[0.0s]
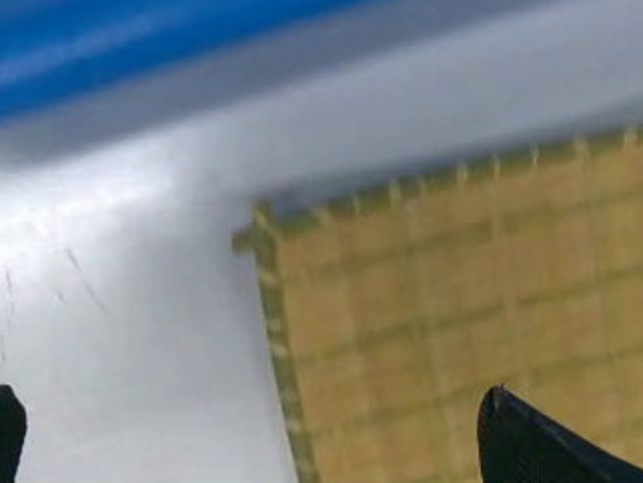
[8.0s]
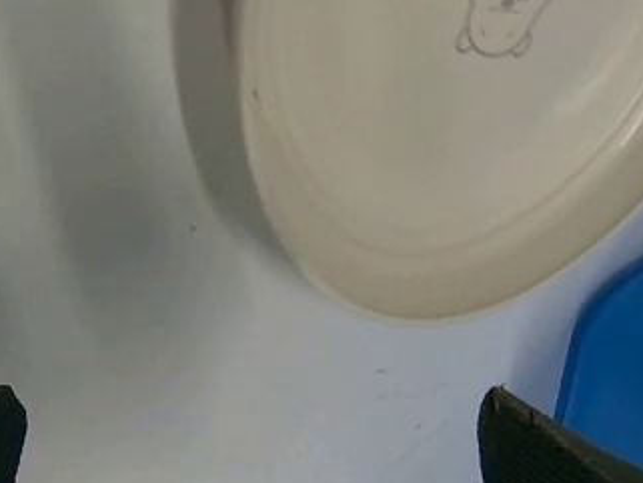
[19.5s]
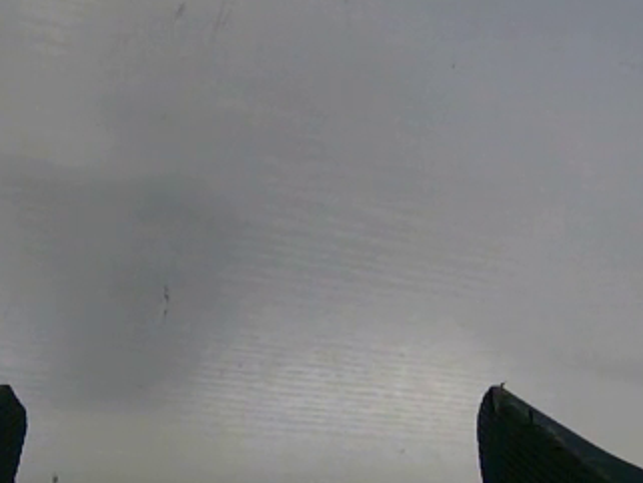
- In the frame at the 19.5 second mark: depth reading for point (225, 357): 31.2 cm
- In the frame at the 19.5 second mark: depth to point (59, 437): 29.2 cm
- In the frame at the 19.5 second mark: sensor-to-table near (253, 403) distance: 32.2 cm
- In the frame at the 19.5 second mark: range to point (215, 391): 31.4 cm
